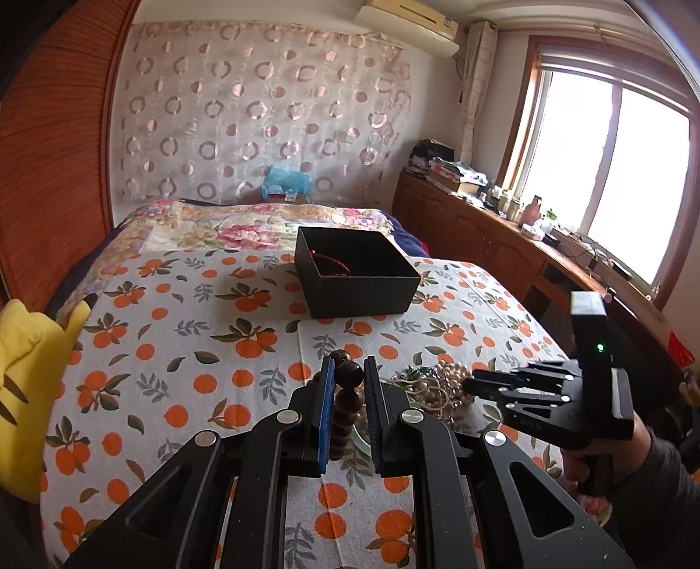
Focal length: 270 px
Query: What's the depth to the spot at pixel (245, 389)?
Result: ~0.21 m.
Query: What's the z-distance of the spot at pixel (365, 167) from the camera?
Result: ~2.05 m.
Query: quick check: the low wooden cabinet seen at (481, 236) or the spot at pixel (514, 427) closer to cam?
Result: The spot at pixel (514, 427).
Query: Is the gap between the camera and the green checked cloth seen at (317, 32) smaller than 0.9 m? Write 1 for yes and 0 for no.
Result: Green checked cloth not visible.
